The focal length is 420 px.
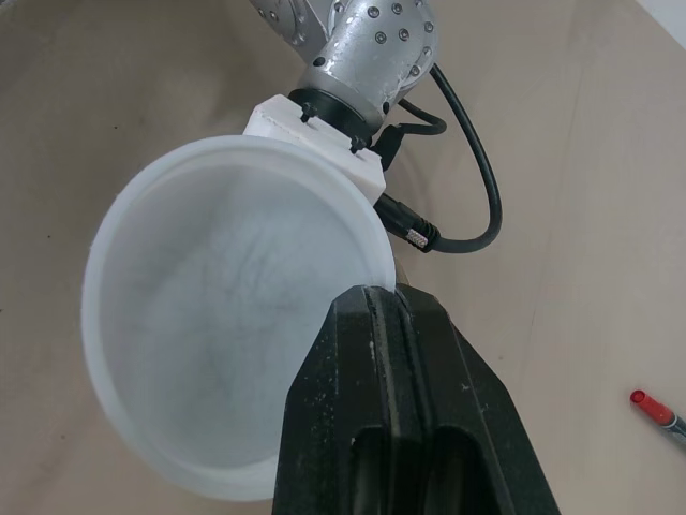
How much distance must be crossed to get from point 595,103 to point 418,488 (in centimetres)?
45.1

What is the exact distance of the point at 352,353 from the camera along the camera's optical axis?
66 mm

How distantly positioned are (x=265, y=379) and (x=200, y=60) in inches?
8.38

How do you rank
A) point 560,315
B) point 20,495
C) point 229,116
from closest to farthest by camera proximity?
point 20,495 → point 229,116 → point 560,315

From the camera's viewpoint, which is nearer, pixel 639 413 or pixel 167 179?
pixel 167 179

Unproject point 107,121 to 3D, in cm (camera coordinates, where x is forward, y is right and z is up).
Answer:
(22.0, -12.5, 7.1)

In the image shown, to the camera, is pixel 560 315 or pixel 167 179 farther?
pixel 560 315

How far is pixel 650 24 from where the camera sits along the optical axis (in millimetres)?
481

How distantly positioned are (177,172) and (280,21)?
0.161 meters

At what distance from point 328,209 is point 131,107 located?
177 millimetres

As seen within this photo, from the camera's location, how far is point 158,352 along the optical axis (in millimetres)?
97

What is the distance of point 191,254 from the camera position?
0.342 feet

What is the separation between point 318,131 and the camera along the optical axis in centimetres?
14.2

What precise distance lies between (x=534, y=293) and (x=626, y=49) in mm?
323

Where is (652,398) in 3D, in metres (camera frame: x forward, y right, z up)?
(0.336, 0.245, -0.113)

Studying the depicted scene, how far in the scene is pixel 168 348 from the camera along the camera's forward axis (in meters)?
0.100

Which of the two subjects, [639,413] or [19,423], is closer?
[19,423]

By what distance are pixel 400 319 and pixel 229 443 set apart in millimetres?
52

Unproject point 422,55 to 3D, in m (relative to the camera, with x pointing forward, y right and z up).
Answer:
(0.199, 0.036, 0.096)

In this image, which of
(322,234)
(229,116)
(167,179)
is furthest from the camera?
(229,116)

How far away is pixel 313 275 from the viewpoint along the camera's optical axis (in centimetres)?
11.2

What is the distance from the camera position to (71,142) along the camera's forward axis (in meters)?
0.210

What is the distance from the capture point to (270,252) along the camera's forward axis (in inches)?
4.39
